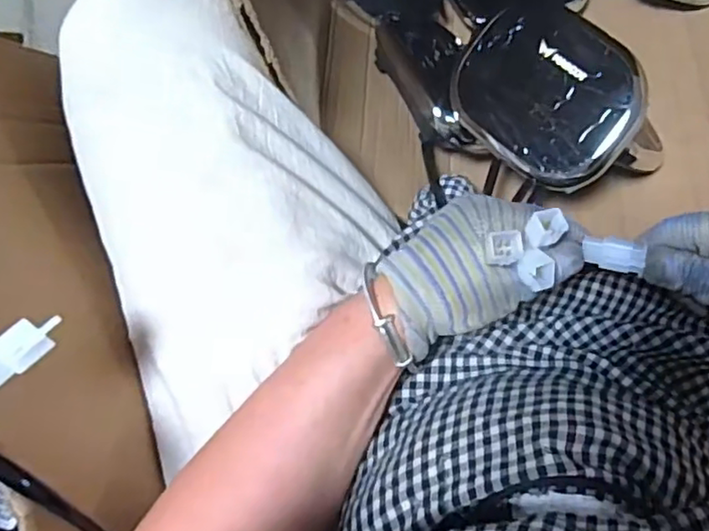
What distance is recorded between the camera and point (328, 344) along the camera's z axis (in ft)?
1.157

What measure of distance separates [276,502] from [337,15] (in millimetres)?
392

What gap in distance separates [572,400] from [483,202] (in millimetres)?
120

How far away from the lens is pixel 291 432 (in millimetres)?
343

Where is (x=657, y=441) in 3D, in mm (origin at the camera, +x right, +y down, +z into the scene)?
(151, 88, 295)

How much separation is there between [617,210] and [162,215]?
354 millimetres

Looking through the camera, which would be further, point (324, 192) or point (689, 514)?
point (324, 192)

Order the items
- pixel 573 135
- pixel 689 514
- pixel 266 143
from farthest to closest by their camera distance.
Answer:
pixel 573 135 → pixel 266 143 → pixel 689 514

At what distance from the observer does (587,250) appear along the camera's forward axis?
0.353 m

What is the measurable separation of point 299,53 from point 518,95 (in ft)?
0.513

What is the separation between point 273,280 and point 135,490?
13.3 centimetres

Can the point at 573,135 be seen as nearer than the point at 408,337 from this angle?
No

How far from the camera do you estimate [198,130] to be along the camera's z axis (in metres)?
0.356

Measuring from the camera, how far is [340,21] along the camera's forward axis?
543mm

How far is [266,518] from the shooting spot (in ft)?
1.095

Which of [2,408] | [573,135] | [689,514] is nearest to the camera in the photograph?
[689,514]

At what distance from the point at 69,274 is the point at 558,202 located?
358mm

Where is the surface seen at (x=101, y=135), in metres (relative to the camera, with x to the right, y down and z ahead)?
(-0.127, -0.071, 0.367)

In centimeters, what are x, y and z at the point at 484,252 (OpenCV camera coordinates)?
(7.4, -0.7, 34.2)

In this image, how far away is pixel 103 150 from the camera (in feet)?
1.217

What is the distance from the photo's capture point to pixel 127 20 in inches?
13.64

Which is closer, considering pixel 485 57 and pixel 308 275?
pixel 308 275

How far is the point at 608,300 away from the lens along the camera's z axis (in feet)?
1.415
